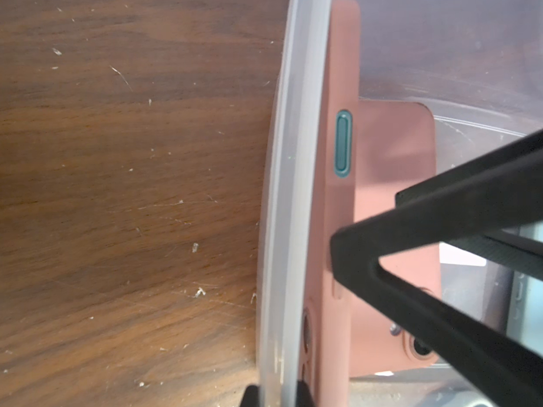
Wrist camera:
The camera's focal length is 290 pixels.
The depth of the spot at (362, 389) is 18.0cm.
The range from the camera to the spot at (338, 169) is 10.5cm.
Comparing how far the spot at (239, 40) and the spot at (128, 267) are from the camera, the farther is the spot at (239, 40).
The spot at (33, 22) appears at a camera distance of 15.4cm.
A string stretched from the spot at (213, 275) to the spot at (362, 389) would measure 11.7cm.
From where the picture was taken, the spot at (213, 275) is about 16.5cm away.
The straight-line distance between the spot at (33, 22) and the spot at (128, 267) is 12.9cm.
